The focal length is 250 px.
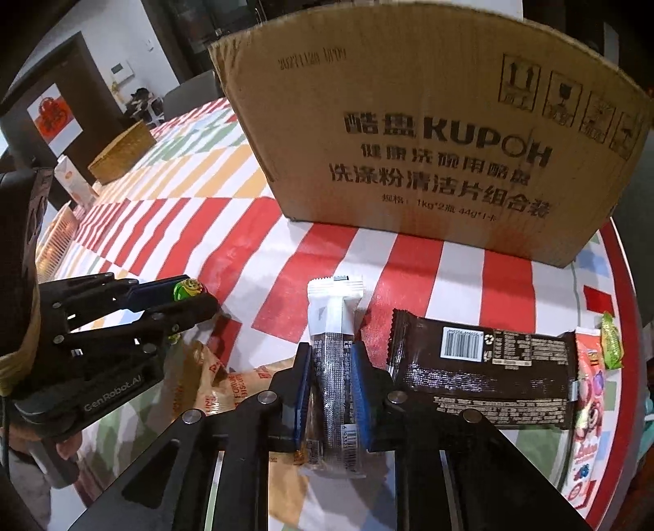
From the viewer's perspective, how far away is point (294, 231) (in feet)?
0.647

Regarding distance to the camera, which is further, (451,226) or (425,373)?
(451,226)

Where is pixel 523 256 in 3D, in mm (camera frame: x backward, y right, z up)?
(-141, 138, 18)

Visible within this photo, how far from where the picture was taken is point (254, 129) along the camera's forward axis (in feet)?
0.405

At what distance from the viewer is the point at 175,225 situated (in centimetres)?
24.6

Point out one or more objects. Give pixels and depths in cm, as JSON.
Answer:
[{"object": "dark brown wrapper", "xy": [482, 380], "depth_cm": 10.4}, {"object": "white-and-black snack bar", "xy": [334, 347], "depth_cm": 11.2}, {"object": "gold biscuit packet", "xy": [229, 384], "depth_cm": 11.7}, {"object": "box", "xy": [429, 134], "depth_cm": 9.6}]

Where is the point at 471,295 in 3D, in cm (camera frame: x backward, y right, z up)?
(-14.1, 8.9, -0.9)

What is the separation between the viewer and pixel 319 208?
0.176 metres

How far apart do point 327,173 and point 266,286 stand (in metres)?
0.088

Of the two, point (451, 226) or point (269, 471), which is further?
point (451, 226)

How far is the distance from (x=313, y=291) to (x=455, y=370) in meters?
0.086

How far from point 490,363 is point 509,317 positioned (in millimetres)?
41

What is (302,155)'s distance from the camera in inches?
5.28

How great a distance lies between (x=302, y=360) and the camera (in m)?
0.100

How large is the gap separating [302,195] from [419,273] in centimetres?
9.5

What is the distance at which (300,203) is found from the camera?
17.7 centimetres

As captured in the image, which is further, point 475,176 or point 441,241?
point 441,241

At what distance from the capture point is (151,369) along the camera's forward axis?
8.0 cm
